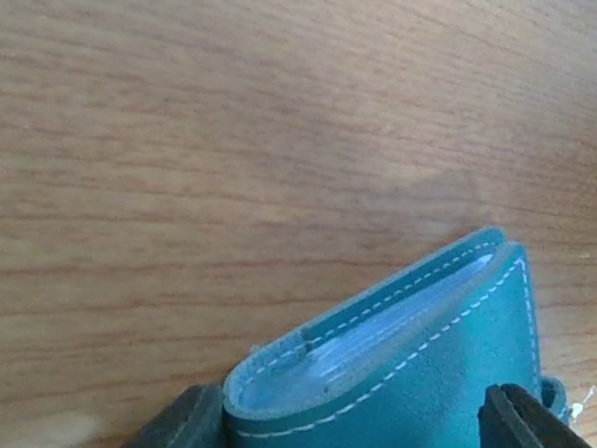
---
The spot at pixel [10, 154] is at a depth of 8.0 cm.
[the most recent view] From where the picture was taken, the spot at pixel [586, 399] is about 18.0 cm away.
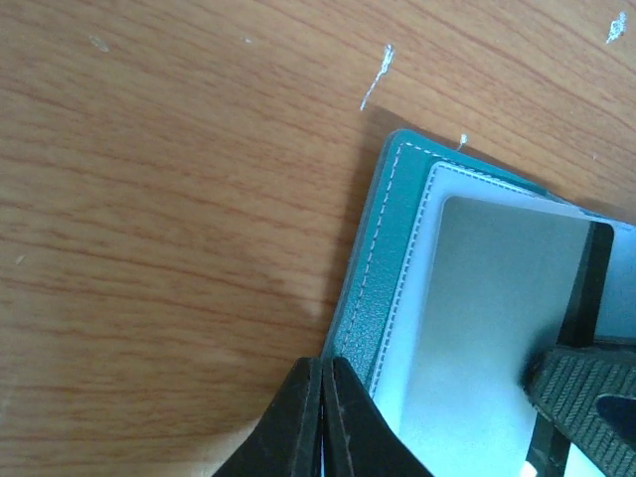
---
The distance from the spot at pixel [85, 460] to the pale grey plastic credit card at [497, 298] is 10.8 cm.
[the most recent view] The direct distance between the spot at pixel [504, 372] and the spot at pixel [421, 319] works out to 3.5 cm.
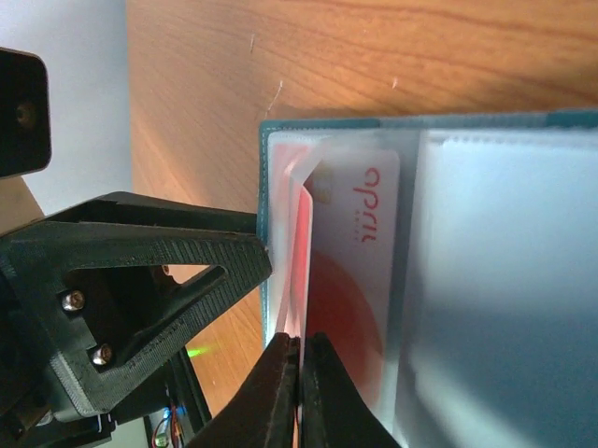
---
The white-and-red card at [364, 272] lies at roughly 10.0 cm from the camera.
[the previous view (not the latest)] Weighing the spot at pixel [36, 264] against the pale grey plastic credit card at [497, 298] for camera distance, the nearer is the spot at pixel [36, 264].
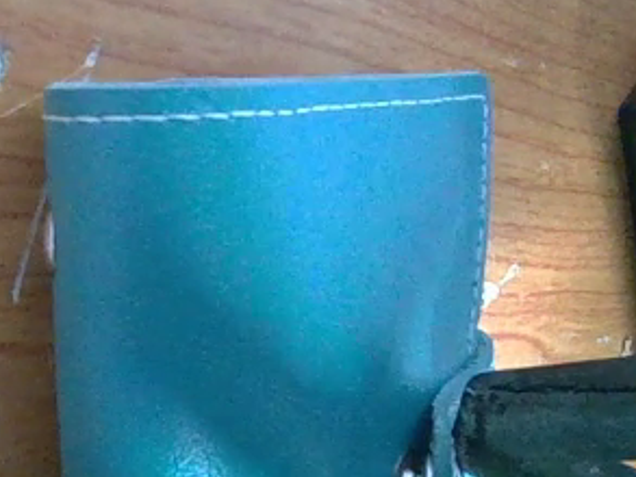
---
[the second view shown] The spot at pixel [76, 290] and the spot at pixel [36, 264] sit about 0.9 cm from each other.
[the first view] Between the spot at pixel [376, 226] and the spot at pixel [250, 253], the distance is 2.9 cm.
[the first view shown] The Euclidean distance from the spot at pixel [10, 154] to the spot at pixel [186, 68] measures 2.8 cm.
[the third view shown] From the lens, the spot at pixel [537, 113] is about 6.3 cm away.
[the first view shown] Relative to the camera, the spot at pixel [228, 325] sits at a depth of 10.2 cm.
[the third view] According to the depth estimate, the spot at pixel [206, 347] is 27.5 cm from the camera.
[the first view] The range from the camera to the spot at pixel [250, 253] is 10.3 cm.
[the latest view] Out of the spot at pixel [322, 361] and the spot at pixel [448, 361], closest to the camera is the spot at pixel [322, 361].
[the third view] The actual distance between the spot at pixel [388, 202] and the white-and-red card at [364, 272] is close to 2.1 cm.
